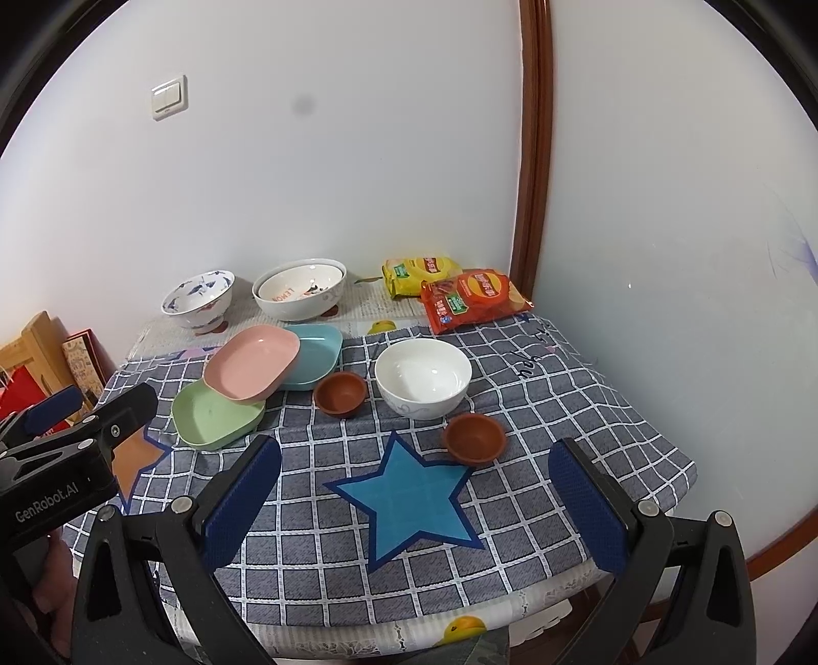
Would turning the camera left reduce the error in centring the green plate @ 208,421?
yes
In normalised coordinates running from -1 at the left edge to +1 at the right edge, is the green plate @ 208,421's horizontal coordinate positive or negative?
negative
